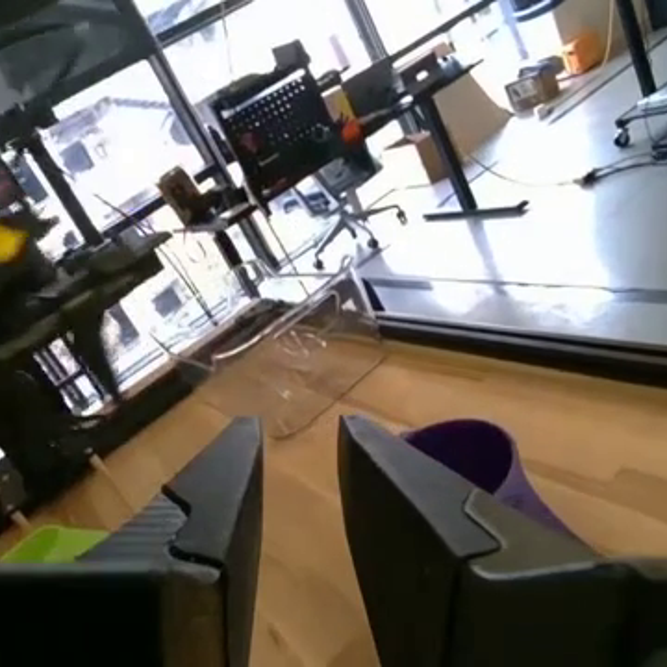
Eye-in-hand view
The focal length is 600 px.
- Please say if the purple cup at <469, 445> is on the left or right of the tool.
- right
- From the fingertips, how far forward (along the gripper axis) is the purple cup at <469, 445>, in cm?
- 21.9 cm
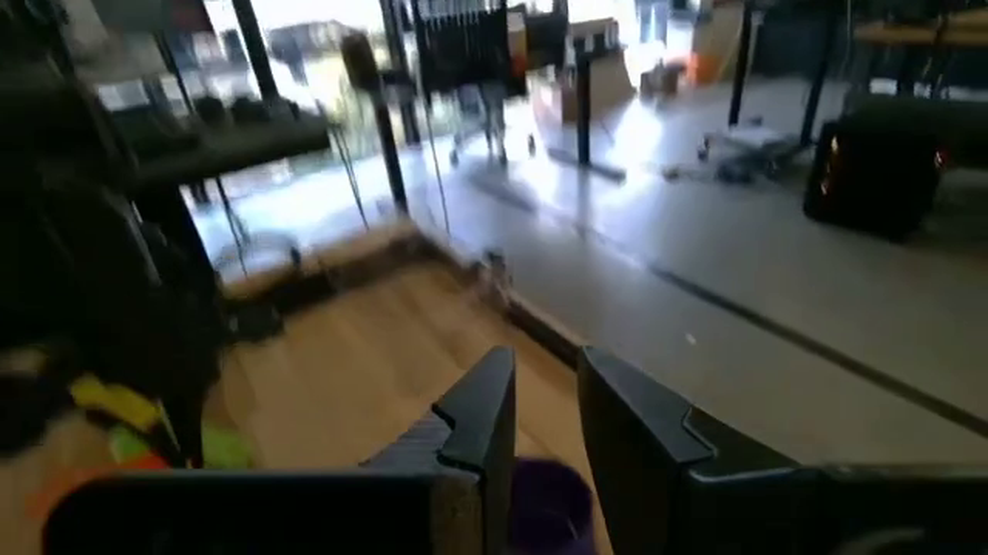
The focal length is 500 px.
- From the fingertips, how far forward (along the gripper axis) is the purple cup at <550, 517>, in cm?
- 21.1 cm
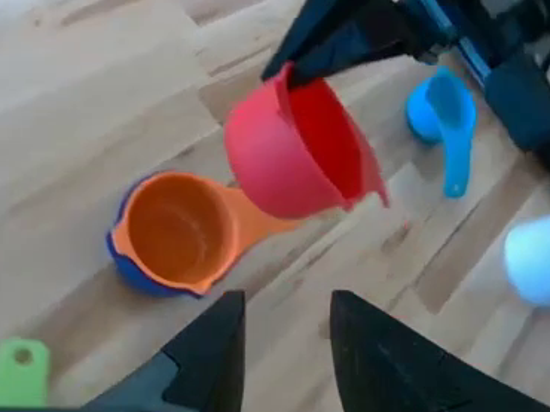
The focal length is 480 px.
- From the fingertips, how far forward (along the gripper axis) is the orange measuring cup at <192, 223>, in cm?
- 25.6 cm
